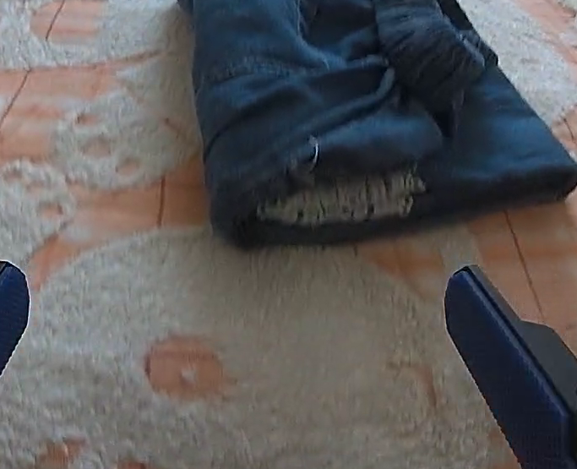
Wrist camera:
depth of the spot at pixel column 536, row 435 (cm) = 7.9
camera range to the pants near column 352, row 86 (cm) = 19.7
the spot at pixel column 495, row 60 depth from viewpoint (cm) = 28.5
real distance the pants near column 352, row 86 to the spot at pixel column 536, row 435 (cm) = 15.2
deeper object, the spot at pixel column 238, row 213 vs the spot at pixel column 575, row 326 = spot at pixel column 575, row 326
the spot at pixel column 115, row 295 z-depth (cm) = 17.6
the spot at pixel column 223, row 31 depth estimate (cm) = 20.6
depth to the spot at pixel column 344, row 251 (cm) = 21.2
